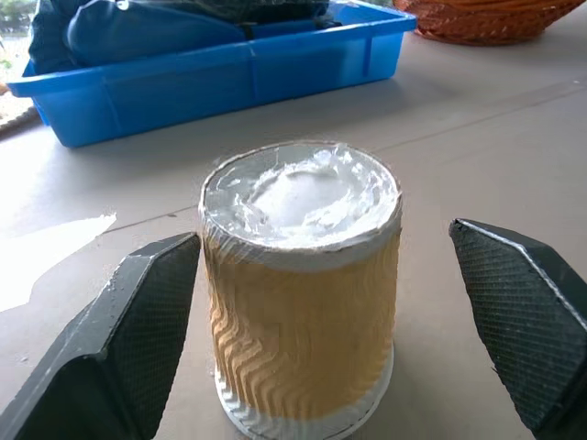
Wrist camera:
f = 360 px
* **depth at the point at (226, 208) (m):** 0.09
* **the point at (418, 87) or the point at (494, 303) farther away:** point at (418, 87)
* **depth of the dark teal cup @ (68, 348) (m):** not in view
